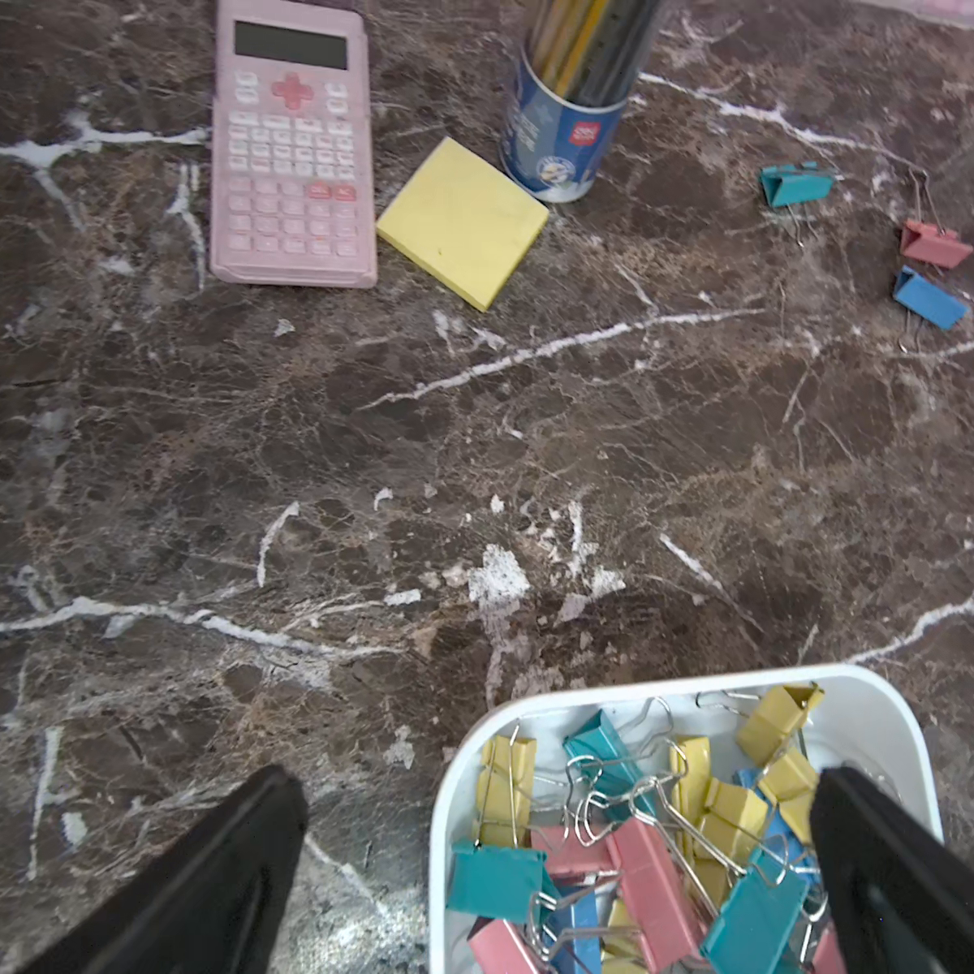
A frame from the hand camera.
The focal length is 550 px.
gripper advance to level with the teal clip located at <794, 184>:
38cm
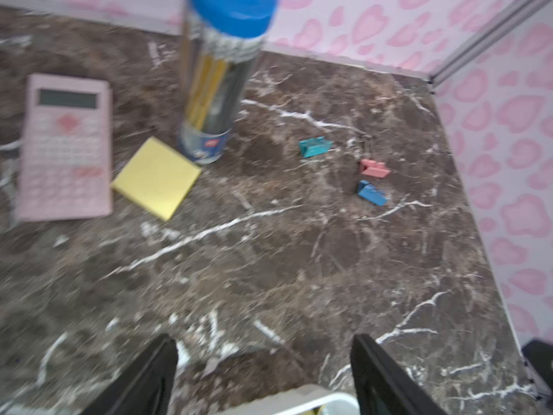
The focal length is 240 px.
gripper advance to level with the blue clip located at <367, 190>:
32cm
